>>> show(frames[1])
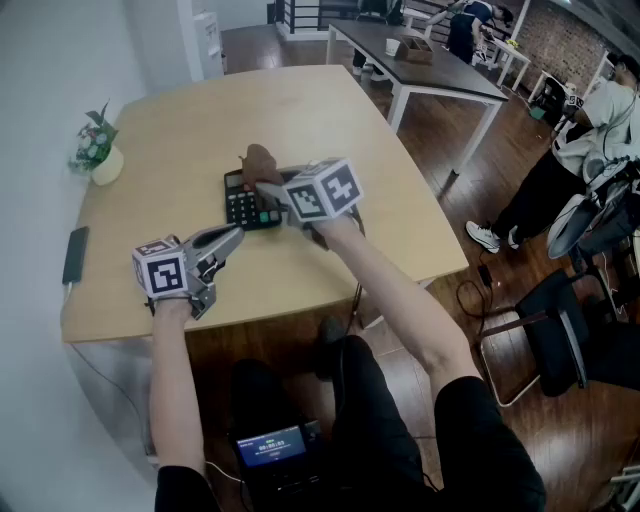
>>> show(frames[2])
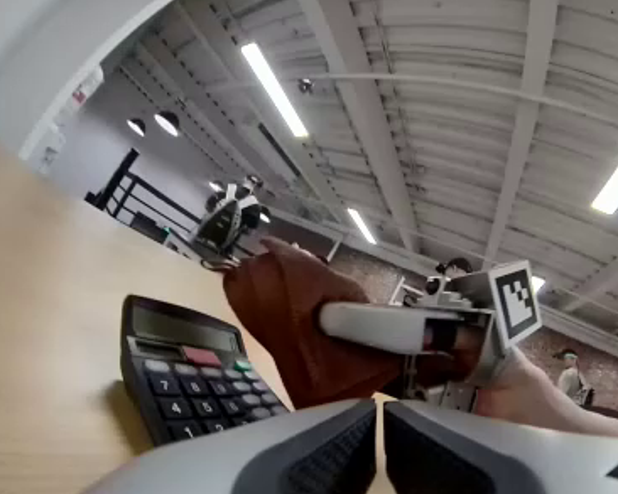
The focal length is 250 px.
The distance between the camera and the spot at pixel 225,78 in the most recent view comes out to 3.78 m.
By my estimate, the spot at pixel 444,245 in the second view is 4.21 m from the camera.
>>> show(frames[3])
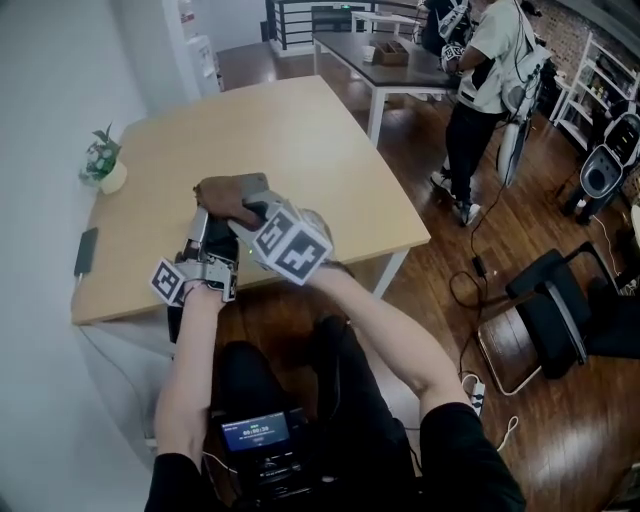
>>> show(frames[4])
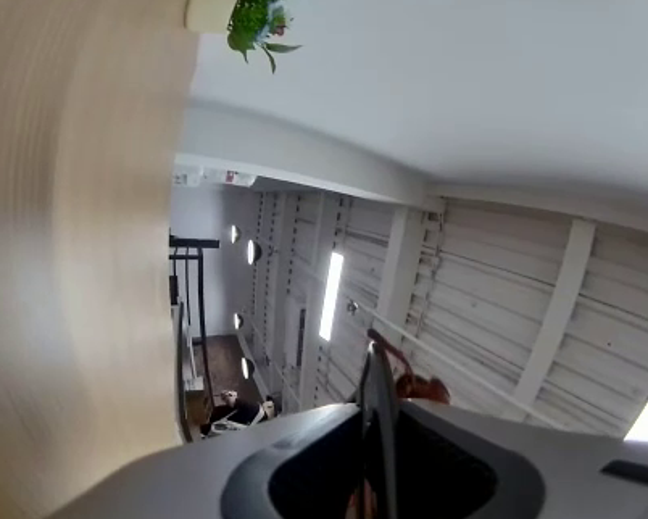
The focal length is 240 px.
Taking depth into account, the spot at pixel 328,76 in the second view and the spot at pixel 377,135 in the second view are 0.94 m apart.
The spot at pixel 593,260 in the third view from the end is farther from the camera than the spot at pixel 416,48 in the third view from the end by 0.27 m.
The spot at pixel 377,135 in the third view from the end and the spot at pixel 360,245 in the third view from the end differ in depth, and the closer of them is the spot at pixel 377,135 in the third view from the end.
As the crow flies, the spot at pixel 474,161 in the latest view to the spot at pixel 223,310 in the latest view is 6.13 m.
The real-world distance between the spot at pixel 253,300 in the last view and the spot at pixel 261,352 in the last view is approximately 1.31 m.
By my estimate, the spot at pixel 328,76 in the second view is 2.18 m from the camera.
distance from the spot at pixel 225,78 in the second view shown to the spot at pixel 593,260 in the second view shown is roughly 6.04 m
